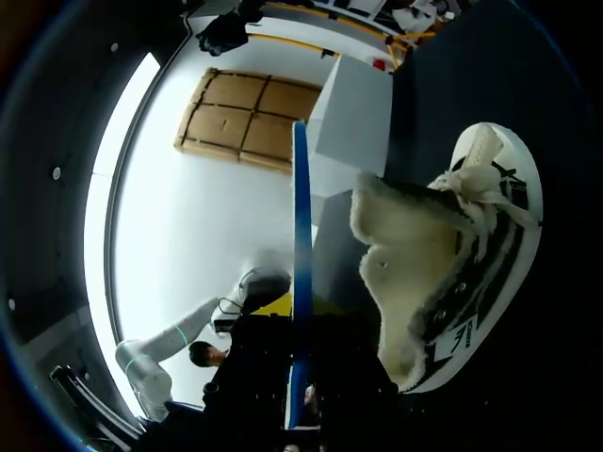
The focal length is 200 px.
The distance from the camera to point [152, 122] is 1.30 m.
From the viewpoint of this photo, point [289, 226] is 1.54 m away.
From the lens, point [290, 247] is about 1.55 m away.
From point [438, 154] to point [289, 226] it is 1.36 m.
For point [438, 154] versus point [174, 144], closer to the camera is point [438, 154].
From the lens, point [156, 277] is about 1.36 m away.
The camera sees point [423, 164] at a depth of 0.24 m.
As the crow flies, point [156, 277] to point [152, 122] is 1.44 m.
